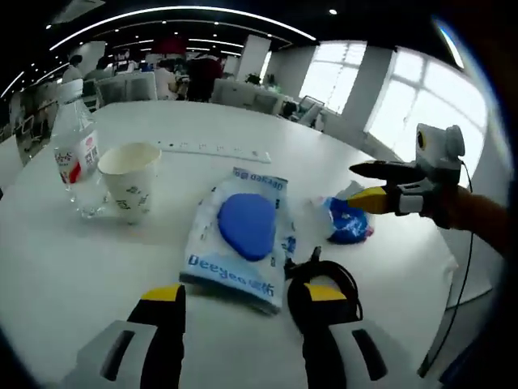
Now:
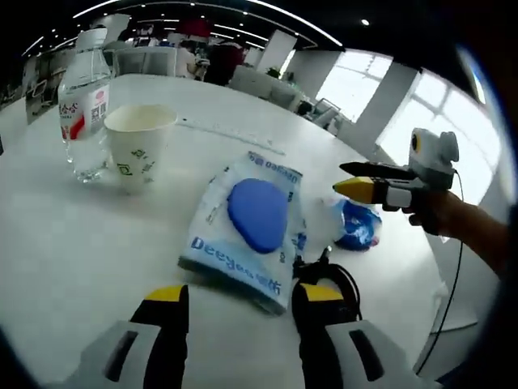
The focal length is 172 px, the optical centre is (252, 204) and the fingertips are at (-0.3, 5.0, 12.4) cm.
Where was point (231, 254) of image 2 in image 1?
[224, 266]
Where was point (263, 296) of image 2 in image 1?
[258, 299]
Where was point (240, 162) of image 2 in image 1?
[226, 180]
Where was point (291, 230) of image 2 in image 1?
[280, 235]
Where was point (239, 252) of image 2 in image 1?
[232, 262]
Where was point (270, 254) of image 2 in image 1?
[261, 260]
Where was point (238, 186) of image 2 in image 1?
[226, 203]
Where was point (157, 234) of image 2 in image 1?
[156, 256]
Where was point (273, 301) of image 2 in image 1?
[268, 303]
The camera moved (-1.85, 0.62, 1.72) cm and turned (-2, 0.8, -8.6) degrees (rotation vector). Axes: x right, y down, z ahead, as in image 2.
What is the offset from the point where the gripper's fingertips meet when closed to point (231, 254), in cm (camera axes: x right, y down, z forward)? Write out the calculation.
In image 1: (224, 266)
Lens distortion: small
Corrected for the turn = (224, 266) rotated by (2, -0.8, 8.6) degrees = (213, 254)
Parallax in x = 213 - 231 = -18 px
Pixels from centre = 213 - 252 = -39 px
Depth = (focal length * move right - pixels from centre * move ahead) / parallax = (172 * (-1.85) - (-39) * 1.72) / (-18) = (-318.2 - (-67.08)) / (-18) = -251.12 / (-18) = 14.0 cm
Right of the camera ~ -1.8 cm
Down from the camera ~ 4.2 cm
Offset = (right, down, depth) - fingertips = (-1.8, 4.2, 14.0) - (-0.3, 5.0, 12.4) = (-1.5, -0.8, 1.6) cm
Would closing now pinch that exact spot? maybe
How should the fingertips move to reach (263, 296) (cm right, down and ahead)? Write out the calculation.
In image 1: (258, 299)
Lens distortion: too large to triangulate
Depth by eye ~ 13.0 cm
Right of the camera ~ 1.0 cm
Down from the camera ~ 7.7 cm
Offset = (right, down, depth) - fingertips = (1.0, 7.7, 13.0) - (-0.3, 5.0, 12.4) = (1.3, 2.7, 0.6) cm
Would closing now pinch that exact spot? no
